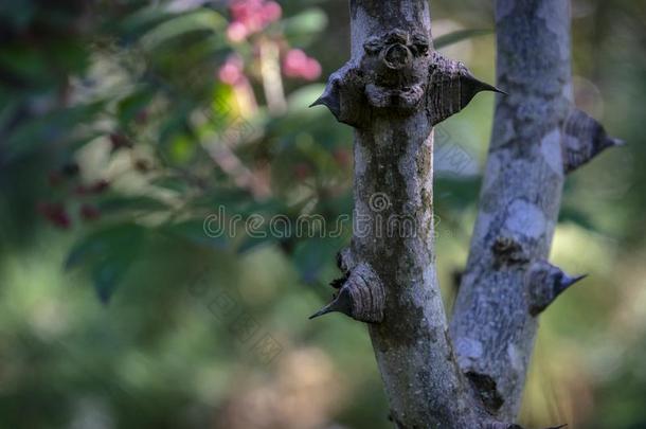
[INFO] the large thorn at (451, 87) vs the spot at (470, 279) nearer camera: large thorn at (451, 87)
[INFO] viewer distance to the spot at (378, 149) (meters): 0.54
[INFO] camera range to the spot at (505, 341) (meters): 0.63
[INFO] distance between the spot at (505, 341) and the large thorn at (451, 87) (meters): 0.15
[INFO] spatial distance the spot at (446, 96) to the spot at (470, 279) (meters): 0.14
[INFO] the spot at (446, 96) observed depth (meters): 0.54
